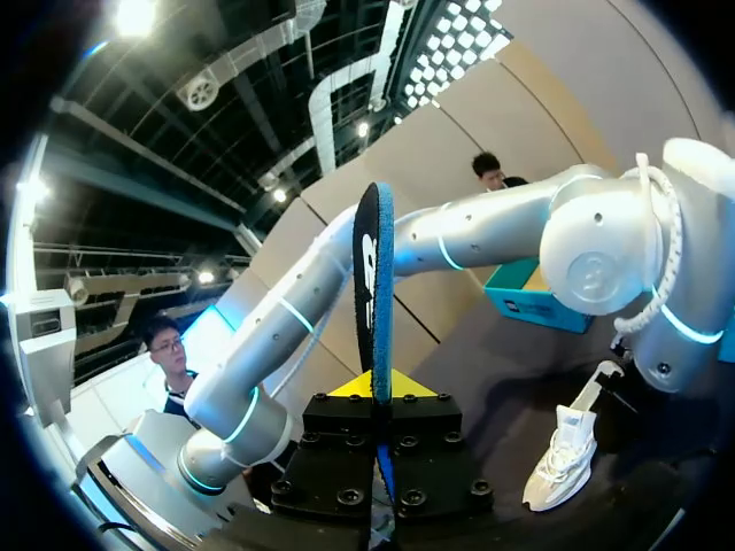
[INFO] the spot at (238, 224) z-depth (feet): 18
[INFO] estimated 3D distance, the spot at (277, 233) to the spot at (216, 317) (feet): 3
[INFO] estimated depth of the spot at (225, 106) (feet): 8
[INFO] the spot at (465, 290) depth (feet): 7
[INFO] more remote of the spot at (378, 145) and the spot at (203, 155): spot at (203, 155)
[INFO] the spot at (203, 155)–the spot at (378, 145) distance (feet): 13
